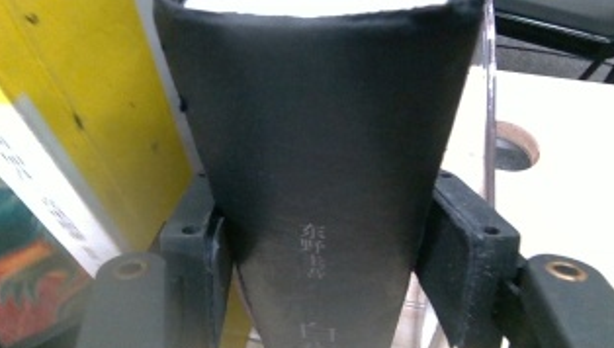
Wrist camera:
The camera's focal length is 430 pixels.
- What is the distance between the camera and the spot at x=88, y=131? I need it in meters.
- 0.083 meters.
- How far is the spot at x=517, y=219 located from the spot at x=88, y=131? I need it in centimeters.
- 26.9 centimeters.
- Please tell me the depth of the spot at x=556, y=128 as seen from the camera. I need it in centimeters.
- 33.0 centimeters.
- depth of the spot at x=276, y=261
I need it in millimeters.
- 77 millimeters.
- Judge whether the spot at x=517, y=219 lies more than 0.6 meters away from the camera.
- No.
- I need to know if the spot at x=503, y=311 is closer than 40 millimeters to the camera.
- No.
